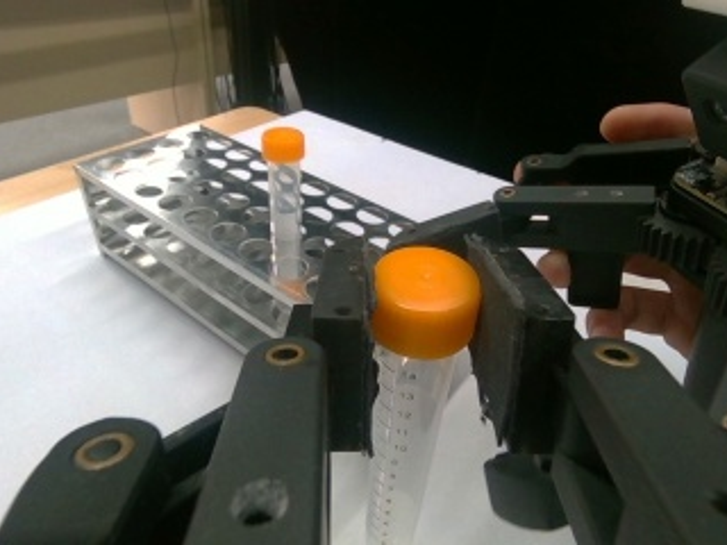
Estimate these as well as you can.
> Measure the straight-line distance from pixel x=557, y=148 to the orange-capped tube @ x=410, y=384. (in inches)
41.7 inches
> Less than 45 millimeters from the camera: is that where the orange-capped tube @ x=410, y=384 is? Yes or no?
no
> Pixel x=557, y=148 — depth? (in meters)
1.036 meters
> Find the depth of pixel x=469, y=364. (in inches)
11.9 inches
